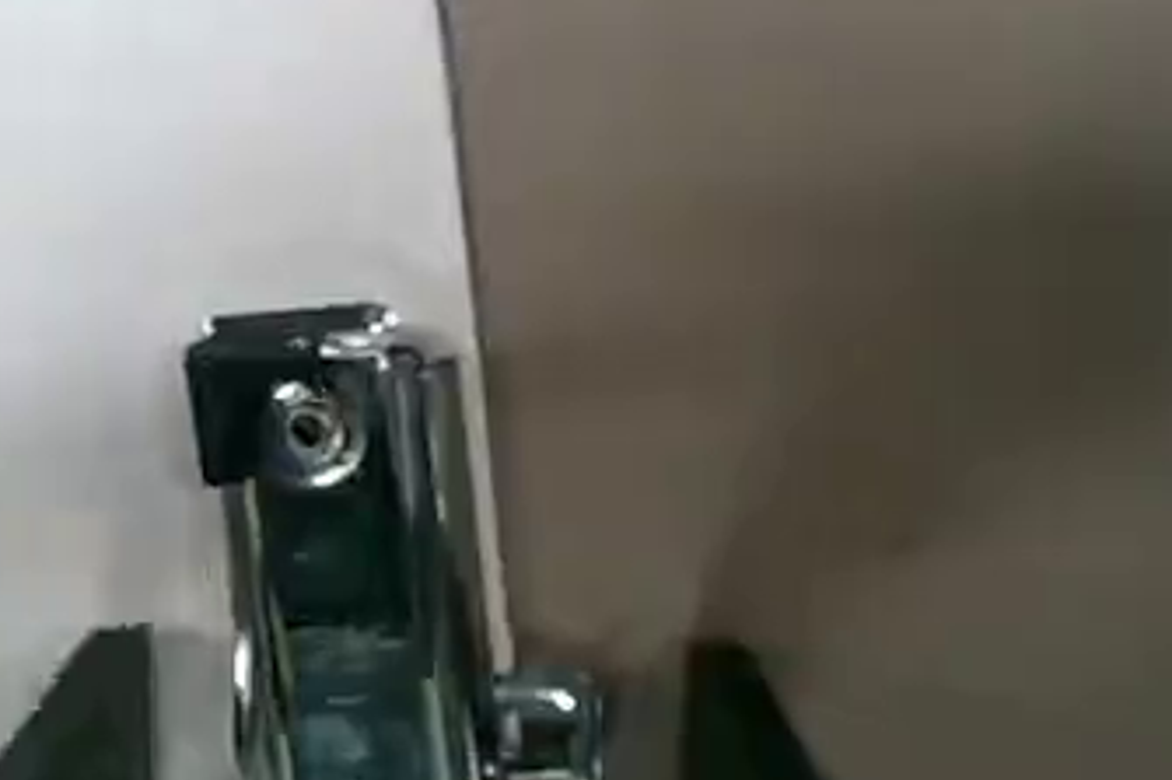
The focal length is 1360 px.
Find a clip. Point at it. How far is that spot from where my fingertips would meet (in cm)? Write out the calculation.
Where the fingertips would meet: at (424, 690), depth ≈ 15.6 cm
Clip: at (369, 683), depth ≈ 14.1 cm
Forward = object depth - fingertip depth = 14.1 - 15.6 = -1.5 cm
Right of the fingertips ≈ -0.5 cm
Down from the fingertips ≈ -0.5 cm
Distance = √(forward² + right² + down²) = √((-1.5)² + (-0.5)² + (-0.5)²) = 1.7 cm
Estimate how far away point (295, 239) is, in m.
0.15
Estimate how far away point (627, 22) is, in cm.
14.0
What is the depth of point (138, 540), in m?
0.15
